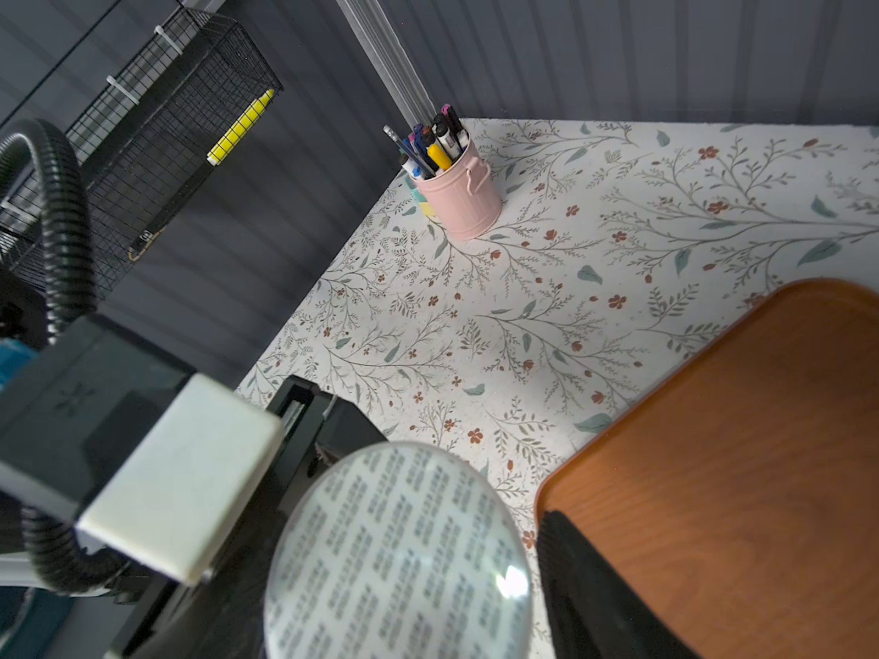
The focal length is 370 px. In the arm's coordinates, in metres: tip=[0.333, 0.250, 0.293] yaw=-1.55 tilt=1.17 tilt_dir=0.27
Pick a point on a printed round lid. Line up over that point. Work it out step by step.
Printed round lid: at (399, 575)
Spot straight below the gripper: (423, 534)
Error right in the picture ≈ 0.005 m, ignoring height (the point only appears left of the landing spot because of the viewpoint)
Error up in the picture ≈ -0.009 m
Picture right, in the arm's axes = (cos(yaw), sin(yaw)) = (cos(-1.55), sin(-1.55)) = (0.021, -1.000)
Picture up, in the arm's axes = (-sin(yaw), cos(yaw)) = (1.000, 0.021)
Move = error right × picture right + error up × picture up = 0.005 × (0.021, -1.000) + (-0.009) × (1.000, 0.021) = (-0.009, -0.005) m
New position = tip + move = (0.333, 0.250) + (-0.009, -0.005) = (0.324, 0.245) m
Distance to move = √((-0.009)² + (-0.005)²) = 0.010 m
Already lined up (within 0.02 m)? 0.010 < 0.02, so yes
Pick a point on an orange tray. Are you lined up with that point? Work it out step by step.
Orange tray: at (765, 497)
Spot straight below the gripper: (423, 534)
Error right in the picture ≈ 0.125 m
Error up in the picture ≈ 0.049 m
Picture right, in the arm's axes = (cos(yaw), sin(yaw)) = (cos(-1.55), sin(-1.55)) = (0.021, -1.000)
Picture up, in the arm's axes = (-sin(yaw), cos(yaw)) = (1.000, 0.021)
Move = error right × picture right + error up × picture up = 0.125 × (0.021, -1.000) + 0.049 × (1.000, 0.021) = (0.052, -0.124) m
New position = tip + move = (0.333, 0.250) + (0.052, -0.124) = (0.385, 0.126) m
Distance to move = √(0.052² + (-0.124)²) = 0.134 m
Lined up (within 0.02 m)? 0.134 ≥ 0.02, so no
